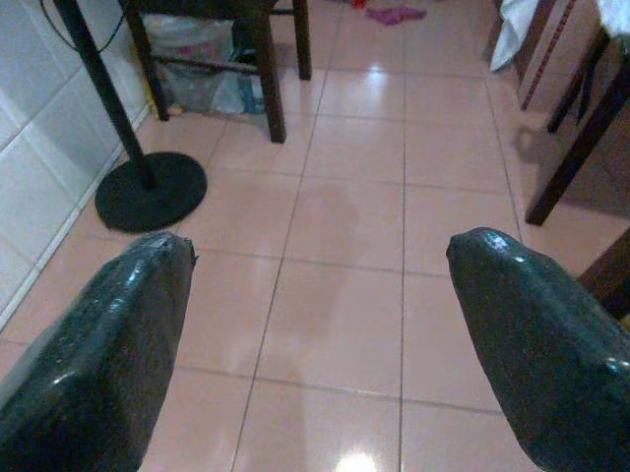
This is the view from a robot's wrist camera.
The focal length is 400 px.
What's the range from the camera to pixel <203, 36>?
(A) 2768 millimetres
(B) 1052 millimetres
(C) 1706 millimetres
B

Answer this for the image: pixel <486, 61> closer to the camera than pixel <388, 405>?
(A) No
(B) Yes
A

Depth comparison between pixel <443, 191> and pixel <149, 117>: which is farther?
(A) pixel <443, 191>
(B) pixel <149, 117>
B

